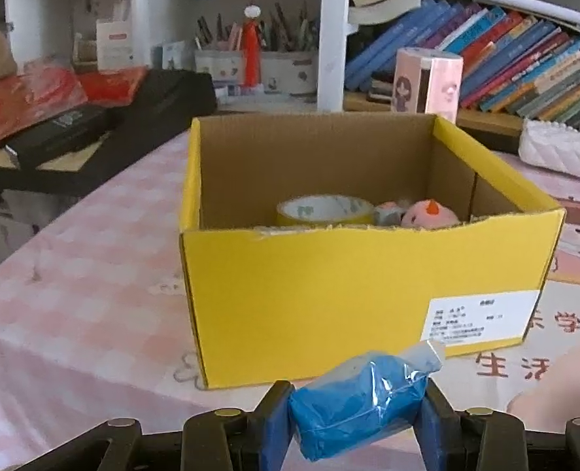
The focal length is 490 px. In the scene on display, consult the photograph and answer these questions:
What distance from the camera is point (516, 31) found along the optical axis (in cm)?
71.1

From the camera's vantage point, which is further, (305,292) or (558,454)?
(305,292)

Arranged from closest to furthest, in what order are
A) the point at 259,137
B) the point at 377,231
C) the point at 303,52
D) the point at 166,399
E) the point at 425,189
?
the point at 377,231, the point at 166,399, the point at 259,137, the point at 425,189, the point at 303,52

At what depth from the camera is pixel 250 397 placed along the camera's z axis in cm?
30.2

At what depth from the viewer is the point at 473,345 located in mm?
327

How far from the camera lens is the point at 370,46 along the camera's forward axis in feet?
2.634

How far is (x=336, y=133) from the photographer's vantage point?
1.493 ft

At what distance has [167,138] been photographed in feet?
2.489

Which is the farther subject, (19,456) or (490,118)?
(490,118)

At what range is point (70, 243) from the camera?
473mm

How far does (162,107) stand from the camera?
2.481 ft

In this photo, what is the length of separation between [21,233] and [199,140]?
1.045 metres

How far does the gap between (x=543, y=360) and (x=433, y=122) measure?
0.254 m

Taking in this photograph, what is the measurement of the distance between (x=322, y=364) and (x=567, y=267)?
0.291 meters

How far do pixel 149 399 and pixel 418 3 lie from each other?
0.700 metres

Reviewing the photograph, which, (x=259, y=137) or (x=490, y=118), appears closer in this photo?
(x=259, y=137)

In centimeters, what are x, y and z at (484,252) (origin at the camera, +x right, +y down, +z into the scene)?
(12.0, 1.0, 28.6)

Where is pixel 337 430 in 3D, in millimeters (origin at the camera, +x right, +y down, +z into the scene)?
(11, 48, 114)

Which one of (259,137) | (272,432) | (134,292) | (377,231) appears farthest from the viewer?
(259,137)

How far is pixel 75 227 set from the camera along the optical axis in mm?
503

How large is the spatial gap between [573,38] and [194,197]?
715 mm

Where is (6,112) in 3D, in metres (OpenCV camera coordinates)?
(-0.529, -0.233, 0.776)

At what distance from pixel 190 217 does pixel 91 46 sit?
0.954 m
